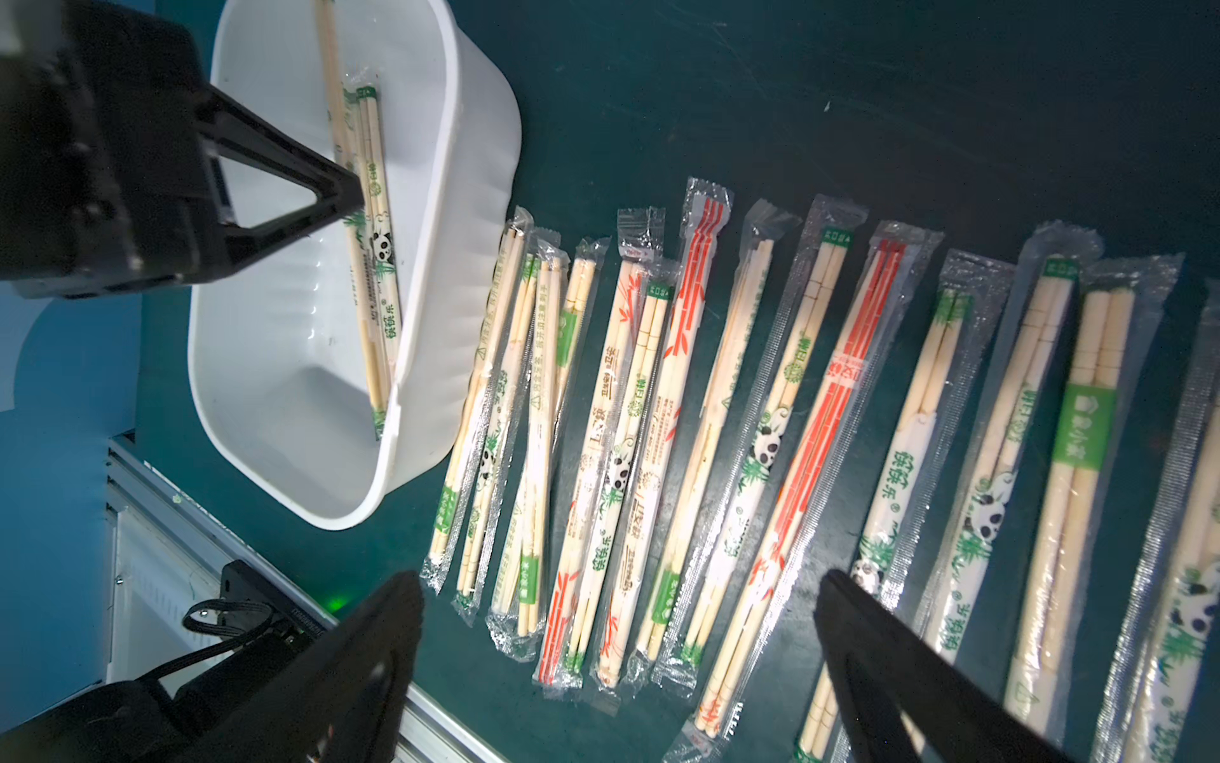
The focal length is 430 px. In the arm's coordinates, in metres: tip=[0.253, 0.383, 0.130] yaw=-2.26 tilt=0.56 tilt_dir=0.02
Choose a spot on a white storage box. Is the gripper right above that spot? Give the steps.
White storage box: at (273, 348)
Spot straight below the gripper: (704, 468)
Offset right in the image ≈ -0.277 m
Offset up in the image ≈ 0.049 m
Image right, in the arm's axes = (cos(yaw), sin(yaw)) = (cos(-2.26), sin(-2.26)) = (-0.636, -0.772)
Image up, in the arm's axes = (-sin(yaw), cos(yaw)) = (0.772, -0.636)
Move = offset right × image right + offset up × image up = -0.277 × (-0.636, -0.772) + 0.049 × (0.772, -0.636) = (0.214, 0.183) m
Target = tip + move = (0.253, 0.383) + (0.214, 0.183) = (0.467, 0.566) m
Length of the move = √(0.214² + 0.183²) = 0.282 m
Lined up (within 0.02 m)? 0.282 ≥ 0.02, so no
